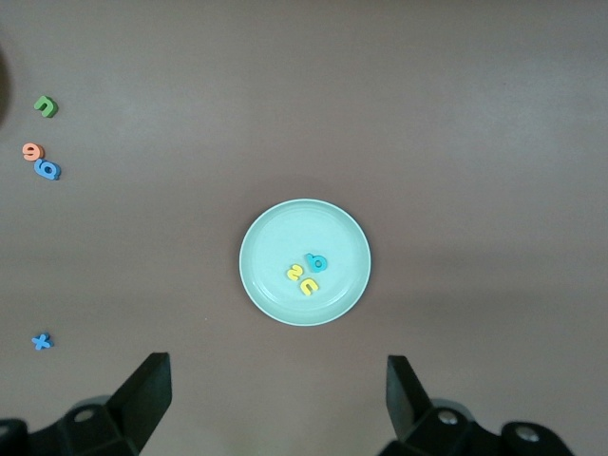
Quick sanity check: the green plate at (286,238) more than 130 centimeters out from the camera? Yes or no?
no
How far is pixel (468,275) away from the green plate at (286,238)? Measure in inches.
Around 11.7 inches, point to point.
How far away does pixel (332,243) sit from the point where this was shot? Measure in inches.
Approximately 22.4 inches.
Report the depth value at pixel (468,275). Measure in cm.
Looks like 58.4 centimeters.
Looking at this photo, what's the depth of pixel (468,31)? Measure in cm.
It's roughly 52.5 centimeters from the lens.
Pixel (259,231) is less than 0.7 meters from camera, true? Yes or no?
yes
